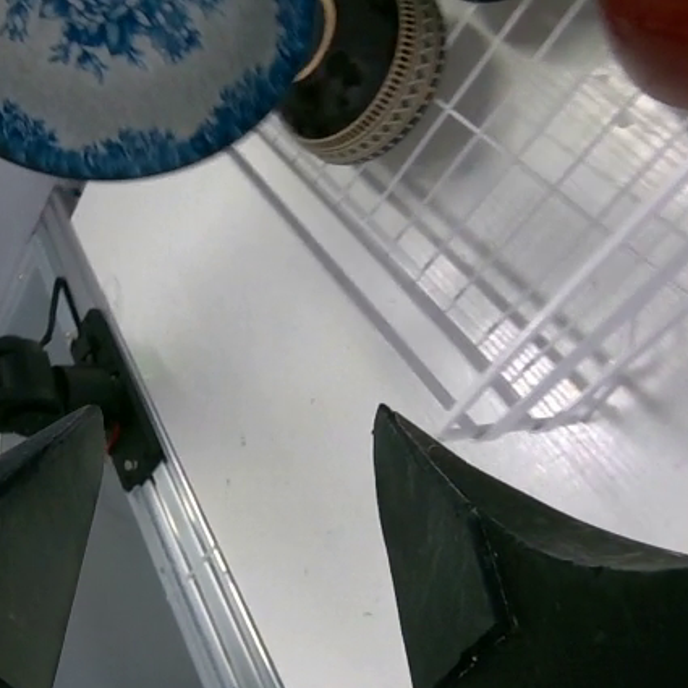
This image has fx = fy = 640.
Toward the patterned bowl near (93,67): must the red bowl near (683,18) shift left or right in the frame?
left

which way do i move the gripper sideways to get away from the dish rack near (560,224)?
left

From the camera's point of view, does the dish rack near (560,224) need to move closer or farther to get to the patterned bowl near (93,67)?
closer

Compared to the dish rack near (560,224), is the red bowl near (683,18) down or up on screen?
up

Moving the dish rack near (560,224) toward the patterned bowl near (93,67): up or down, as seen in the picture?
up

